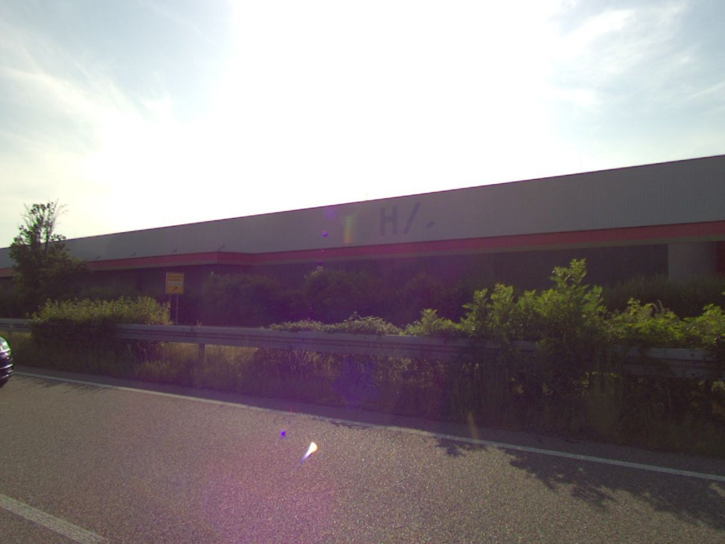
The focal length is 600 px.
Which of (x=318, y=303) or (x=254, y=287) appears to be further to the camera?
(x=254, y=287)

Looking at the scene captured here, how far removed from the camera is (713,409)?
20.4ft

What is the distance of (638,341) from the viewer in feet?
21.8

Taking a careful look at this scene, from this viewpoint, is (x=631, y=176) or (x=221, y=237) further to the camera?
(x=221, y=237)

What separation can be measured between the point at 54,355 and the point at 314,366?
6.34 m

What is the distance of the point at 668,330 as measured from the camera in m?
6.60

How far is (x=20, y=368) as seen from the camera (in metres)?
11.8

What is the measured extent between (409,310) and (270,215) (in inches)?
917

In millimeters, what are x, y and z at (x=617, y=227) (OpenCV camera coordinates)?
(14728, -2477, 36464)

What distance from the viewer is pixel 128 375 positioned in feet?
33.5

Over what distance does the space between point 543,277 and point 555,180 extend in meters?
5.86

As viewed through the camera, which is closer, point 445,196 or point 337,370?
point 337,370

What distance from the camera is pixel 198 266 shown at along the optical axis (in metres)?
51.1

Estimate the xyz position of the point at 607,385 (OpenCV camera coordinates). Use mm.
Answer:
(2605, 1192, 6686)

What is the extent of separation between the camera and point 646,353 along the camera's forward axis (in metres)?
6.67

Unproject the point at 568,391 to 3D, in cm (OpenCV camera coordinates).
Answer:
(224, 128, 680)

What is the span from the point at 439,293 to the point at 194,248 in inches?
1294

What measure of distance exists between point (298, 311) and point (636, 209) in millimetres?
20372

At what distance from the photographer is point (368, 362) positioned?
8606mm

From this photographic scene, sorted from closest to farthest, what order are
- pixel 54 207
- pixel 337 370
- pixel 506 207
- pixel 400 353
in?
1. pixel 400 353
2. pixel 337 370
3. pixel 506 207
4. pixel 54 207

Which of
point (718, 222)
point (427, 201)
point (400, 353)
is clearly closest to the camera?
point (400, 353)

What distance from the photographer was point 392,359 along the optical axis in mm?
8382

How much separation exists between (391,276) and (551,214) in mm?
12235
